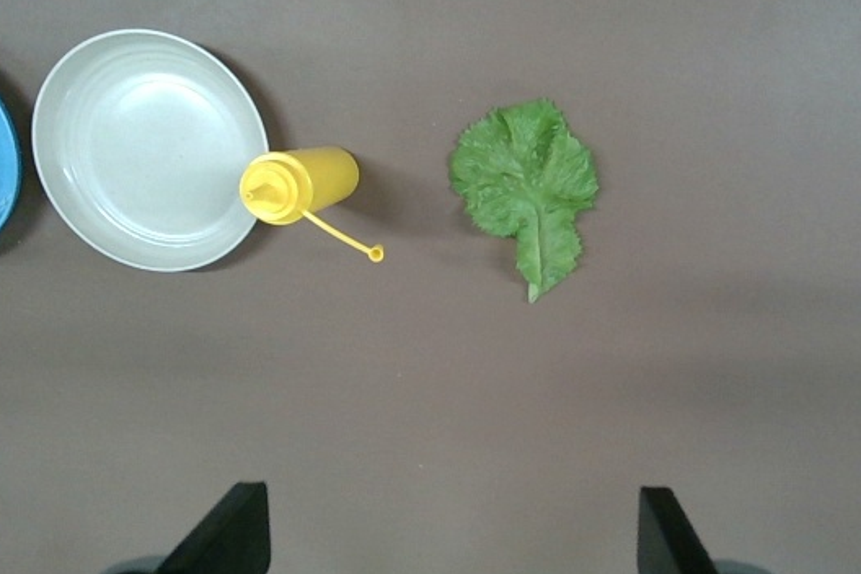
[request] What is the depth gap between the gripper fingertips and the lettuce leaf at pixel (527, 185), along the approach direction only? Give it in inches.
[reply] 14.7
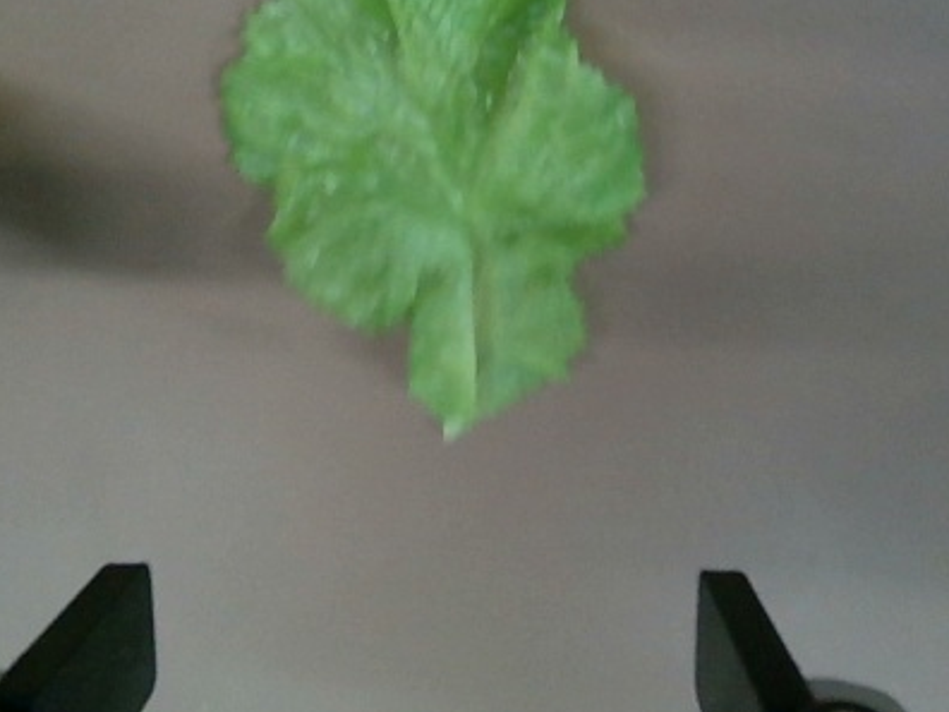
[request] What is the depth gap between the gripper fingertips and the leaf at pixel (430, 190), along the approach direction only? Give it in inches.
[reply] 4.4
